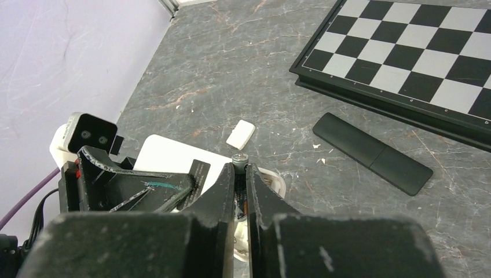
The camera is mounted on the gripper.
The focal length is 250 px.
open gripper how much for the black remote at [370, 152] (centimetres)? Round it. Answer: 4 centimetres
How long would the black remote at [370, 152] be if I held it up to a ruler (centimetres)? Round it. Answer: 15 centimetres
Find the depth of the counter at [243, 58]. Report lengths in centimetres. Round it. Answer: 51 centimetres
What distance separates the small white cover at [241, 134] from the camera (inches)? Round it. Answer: 17 inches
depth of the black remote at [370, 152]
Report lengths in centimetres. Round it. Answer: 32 centimetres
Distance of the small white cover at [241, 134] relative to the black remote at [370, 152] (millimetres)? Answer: 202 millimetres
